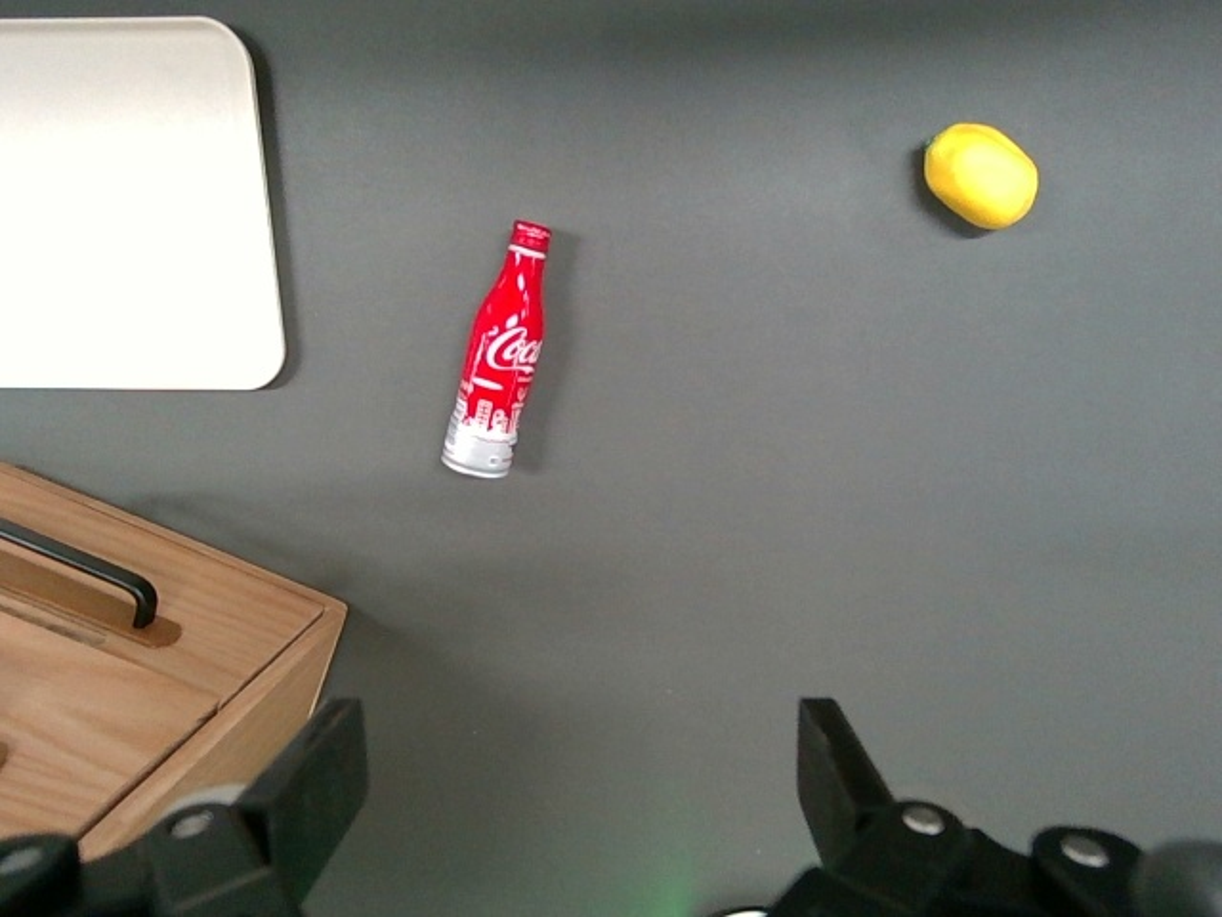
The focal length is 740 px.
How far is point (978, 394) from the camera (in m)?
0.56
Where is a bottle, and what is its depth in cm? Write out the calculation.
Location: (506, 329)
Edge pixels: (473, 474), (533, 225)
Span in pixels = √((533 - 473)² + (474 - 225)²) = 256 px
Actual span ≈ 18.5 cm
Distance from the camera = focal length · actual span / span in pixels = 740 · 18.5 / 256 = 53.5 cm
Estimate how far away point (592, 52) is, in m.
0.52
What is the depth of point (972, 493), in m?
0.58
